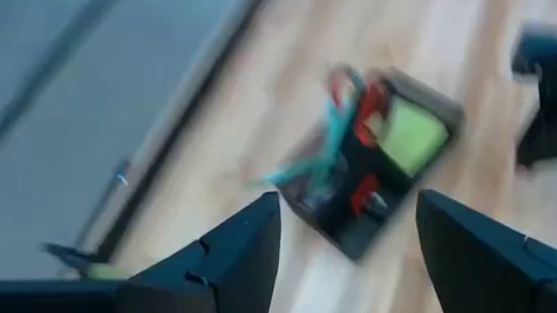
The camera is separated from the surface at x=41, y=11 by 201 centimeters.
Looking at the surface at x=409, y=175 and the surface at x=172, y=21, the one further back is the surface at x=172, y=21.
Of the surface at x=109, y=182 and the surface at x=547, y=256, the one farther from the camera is the surface at x=109, y=182.
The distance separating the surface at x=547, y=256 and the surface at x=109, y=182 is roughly 163 centimeters.
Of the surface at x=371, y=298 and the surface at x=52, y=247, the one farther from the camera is the surface at x=52, y=247.
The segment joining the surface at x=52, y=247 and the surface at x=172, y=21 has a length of 156 centimeters.
